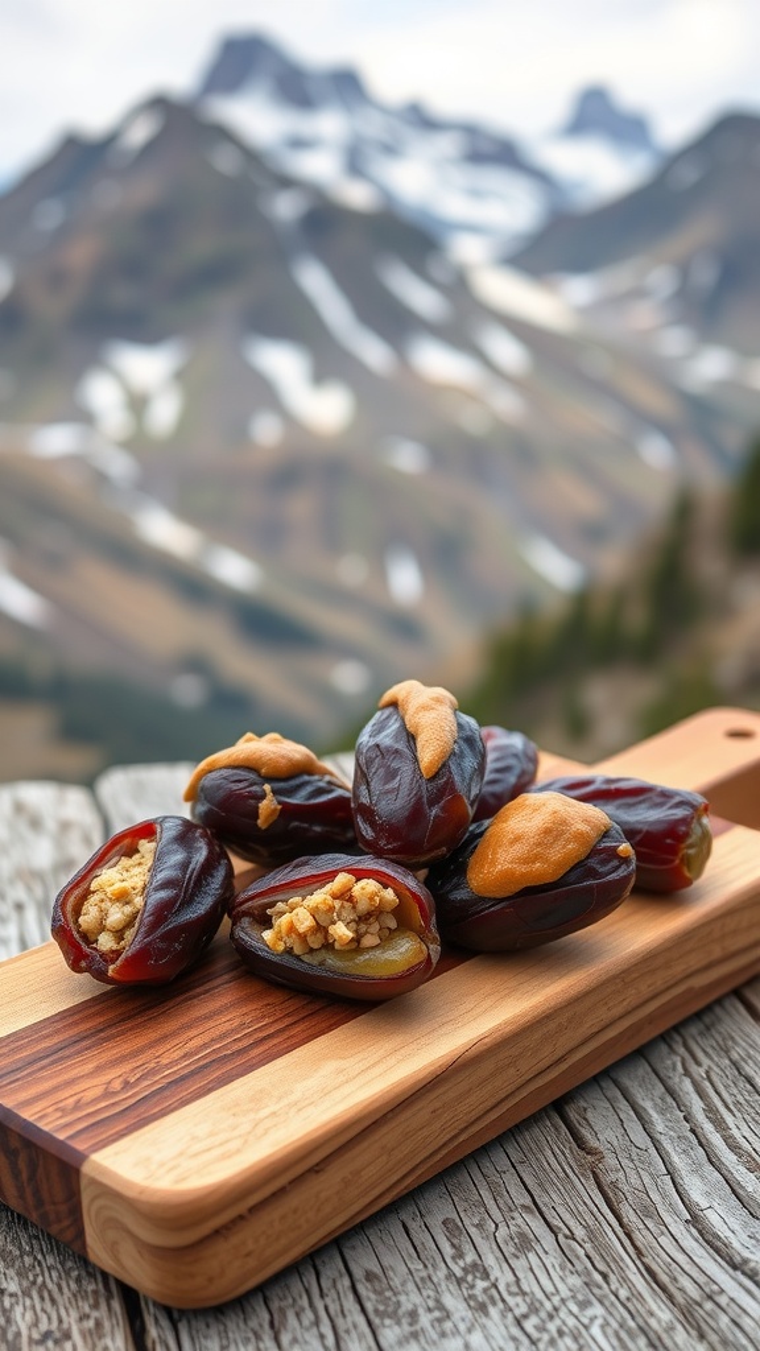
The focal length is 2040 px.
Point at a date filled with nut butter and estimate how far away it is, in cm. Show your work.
Position in the image: (532, 876)
Edges: (437, 911), (627, 841)
Size in the image = √((627 - 437)² + (911 - 841)²) = 202 px
Real size ≈ 4.3 cm
Depth = focal length × real size / size in the image = 2040 × 4.3 / 202 = 43.4 cm
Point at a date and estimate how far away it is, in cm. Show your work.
Position in the image: (338, 926)
Edges: (230, 916), (438, 938)
Size in the image = √((438 - 230)² + (938 - 916)²) = 209 px
Real size ≈ 4.3 cm
Depth = focal length × real size / size in the image = 2040 × 4.3 / 209 = 42.0 cm
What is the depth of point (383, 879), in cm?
41.9
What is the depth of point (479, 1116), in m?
0.41
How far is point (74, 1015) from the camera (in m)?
0.42
